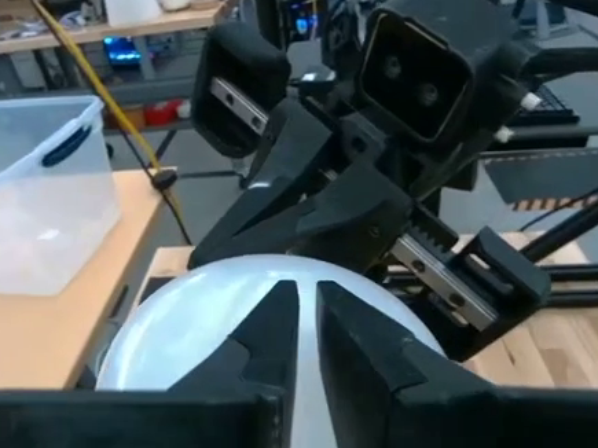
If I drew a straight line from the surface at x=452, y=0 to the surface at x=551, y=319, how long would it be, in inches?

26 inches

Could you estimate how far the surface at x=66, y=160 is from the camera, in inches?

30 inches

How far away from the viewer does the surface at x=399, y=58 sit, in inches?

7 inches

